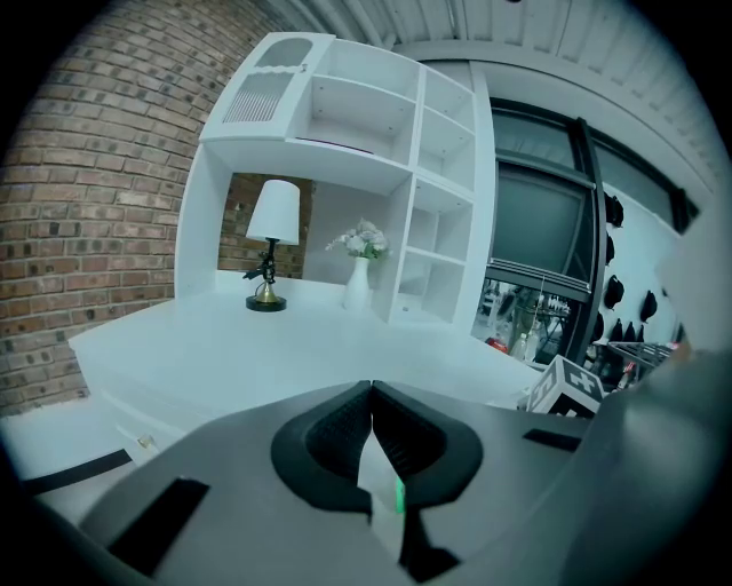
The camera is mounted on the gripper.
Operator: Say how much deeper the spot at x=248, y=264 sits than the spot at x=256, y=171. In inches, please. Format: JSON
Robot: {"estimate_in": 11.3}
Operator: What distance is the spot at x=232, y=242 from the camera at, in inches? Format: JSON
Robot: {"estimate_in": 28.2}
Operator: Measure the straight-line distance from the spot at x=461, y=256 to the spot at x=256, y=171. In inches, please. Format: JSON
Robot: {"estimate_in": 35.0}
Operator: Depth reading at the spot at x=216, y=234, in inches? Format: JSON
Robot: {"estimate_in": 21.6}
Operator: Give the depth of the spot at x=245, y=150 relative to the camera. In inches, please. Format: JSON
Robot: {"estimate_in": 15.7}
Operator: how far is the spot at x=248, y=264 from the spot at x=469, y=236 in real life
In inches, please. Format: JSON
Robot: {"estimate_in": 41.9}
Operator: Give the depth of the spot at x=461, y=256 relative to the camera. In inches, please. Format: JSON
Robot: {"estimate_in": 24.1}
Operator: Measure the spot at x=232, y=242 to the spot at x=245, y=150, straight line. In inches, please. Format: JSON
Robot: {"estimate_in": 18.5}
